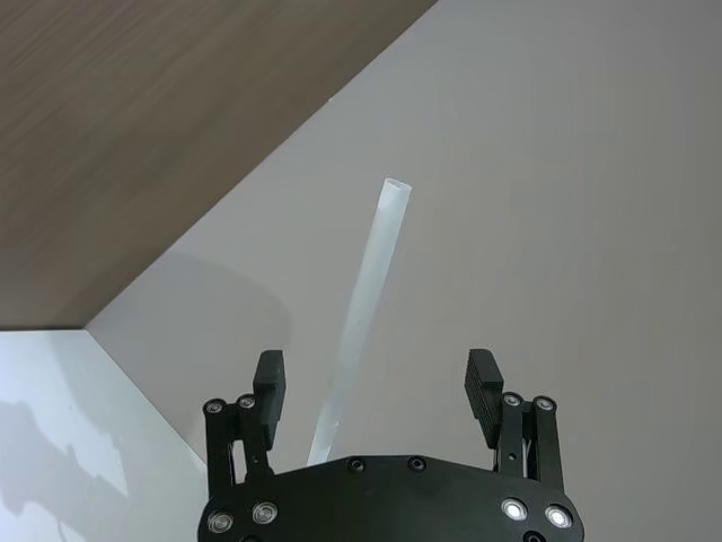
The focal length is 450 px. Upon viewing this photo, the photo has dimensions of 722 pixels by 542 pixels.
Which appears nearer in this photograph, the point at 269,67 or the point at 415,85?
the point at 269,67

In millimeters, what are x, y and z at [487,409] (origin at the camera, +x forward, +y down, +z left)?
(153, 47, -44)

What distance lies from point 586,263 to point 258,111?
0.535 m

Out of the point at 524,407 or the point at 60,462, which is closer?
the point at 524,407

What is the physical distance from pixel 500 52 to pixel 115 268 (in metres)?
0.692

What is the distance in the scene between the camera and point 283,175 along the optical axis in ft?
2.425

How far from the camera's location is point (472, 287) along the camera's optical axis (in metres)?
0.692

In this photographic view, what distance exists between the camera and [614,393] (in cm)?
66.1

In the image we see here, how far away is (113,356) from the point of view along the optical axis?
28.82 inches

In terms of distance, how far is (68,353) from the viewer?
0.644 meters

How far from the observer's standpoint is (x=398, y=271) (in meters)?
0.704

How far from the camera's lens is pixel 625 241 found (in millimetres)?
674

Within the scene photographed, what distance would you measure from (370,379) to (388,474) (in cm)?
59.9

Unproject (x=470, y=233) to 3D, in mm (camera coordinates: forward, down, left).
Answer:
(699, -63, -175)

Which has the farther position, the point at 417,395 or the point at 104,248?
the point at 417,395

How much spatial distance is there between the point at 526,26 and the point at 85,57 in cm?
65.1

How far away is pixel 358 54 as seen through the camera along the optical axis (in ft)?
2.290
